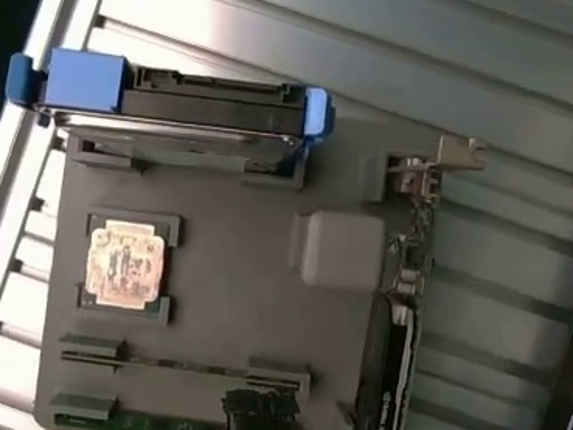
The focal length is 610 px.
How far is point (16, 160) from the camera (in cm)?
37.9
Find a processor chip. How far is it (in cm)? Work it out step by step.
Pixel: (125, 260)
Edge pixels: (119, 308), (130, 222)
Apparent span = √((130 − 119)² + (308 − 222)²) = 87 px
True span ≈ 5.0 cm
Distance from the camera = focal length × true span ÷ apparent span = 610 × 5.0 ÷ 87 = 35.1 cm
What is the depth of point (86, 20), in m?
0.38
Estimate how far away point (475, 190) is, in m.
0.37
